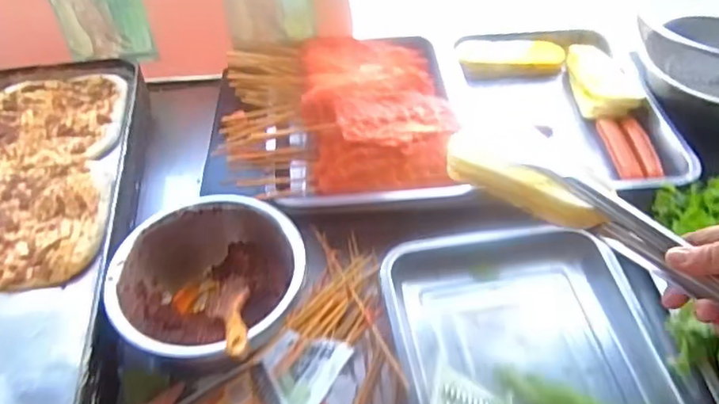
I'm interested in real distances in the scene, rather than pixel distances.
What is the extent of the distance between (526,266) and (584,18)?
472 millimetres

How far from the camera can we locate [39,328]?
0.603 metres

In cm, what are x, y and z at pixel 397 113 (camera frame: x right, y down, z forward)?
(4.7, -11.1, 75.1)

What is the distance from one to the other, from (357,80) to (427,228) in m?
0.208

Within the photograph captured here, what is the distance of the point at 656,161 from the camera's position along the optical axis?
2.447ft

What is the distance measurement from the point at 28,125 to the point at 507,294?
2.174 feet

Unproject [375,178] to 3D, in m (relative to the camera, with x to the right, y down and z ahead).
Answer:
(0.019, -0.027, 0.701)

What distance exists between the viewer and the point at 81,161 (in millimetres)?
758

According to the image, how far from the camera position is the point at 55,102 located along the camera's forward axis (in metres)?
0.844

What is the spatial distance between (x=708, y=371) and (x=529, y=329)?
17.0 centimetres

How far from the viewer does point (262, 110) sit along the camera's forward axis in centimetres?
80.5

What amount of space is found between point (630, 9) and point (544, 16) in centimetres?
13.0

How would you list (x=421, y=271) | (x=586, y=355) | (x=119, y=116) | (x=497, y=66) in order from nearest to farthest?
1. (x=586, y=355)
2. (x=421, y=271)
3. (x=119, y=116)
4. (x=497, y=66)

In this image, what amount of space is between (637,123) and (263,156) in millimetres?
495

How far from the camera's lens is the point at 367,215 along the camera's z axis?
2.471 feet

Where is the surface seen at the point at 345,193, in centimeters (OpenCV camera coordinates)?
(-1.6, -1.0, 69.9)

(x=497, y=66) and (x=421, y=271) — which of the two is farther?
(x=497, y=66)

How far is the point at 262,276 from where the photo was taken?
2.191 ft

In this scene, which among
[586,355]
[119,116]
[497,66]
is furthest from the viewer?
[497,66]

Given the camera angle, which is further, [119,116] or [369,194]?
[119,116]

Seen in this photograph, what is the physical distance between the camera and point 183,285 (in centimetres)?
68.5

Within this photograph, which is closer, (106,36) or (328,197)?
(328,197)

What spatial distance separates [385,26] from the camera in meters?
0.925
